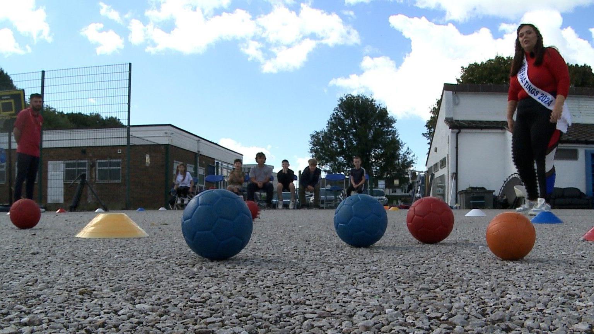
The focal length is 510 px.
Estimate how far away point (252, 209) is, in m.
8.453
